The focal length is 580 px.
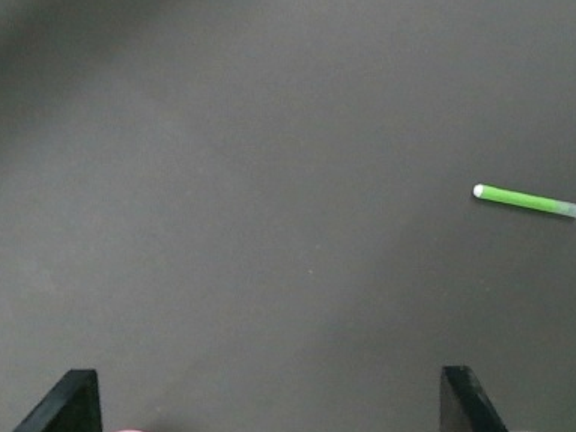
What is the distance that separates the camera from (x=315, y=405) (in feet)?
2.076

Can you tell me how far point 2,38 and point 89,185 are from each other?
184 millimetres

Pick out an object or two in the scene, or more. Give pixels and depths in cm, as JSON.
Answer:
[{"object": "loose pens", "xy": [525, 200], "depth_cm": 66.1}]

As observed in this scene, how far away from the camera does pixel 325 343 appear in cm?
63.7

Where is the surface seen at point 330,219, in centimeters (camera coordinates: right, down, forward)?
(4.7, 0.3, 64.6)

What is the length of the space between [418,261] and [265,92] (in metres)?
0.255

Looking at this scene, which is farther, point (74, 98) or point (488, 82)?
point (488, 82)

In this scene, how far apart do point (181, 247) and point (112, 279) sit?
3.04 inches

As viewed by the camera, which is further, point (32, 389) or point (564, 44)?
point (564, 44)

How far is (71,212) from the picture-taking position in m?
0.615

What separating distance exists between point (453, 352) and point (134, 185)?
395 millimetres

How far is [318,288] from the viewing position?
640 millimetres

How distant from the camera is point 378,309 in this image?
646 mm

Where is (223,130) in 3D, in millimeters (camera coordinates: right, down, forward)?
(-71, -94, 638)

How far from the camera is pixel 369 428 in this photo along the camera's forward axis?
63.8 cm

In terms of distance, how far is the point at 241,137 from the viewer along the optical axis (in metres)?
0.640

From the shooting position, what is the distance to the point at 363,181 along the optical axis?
2.141 ft
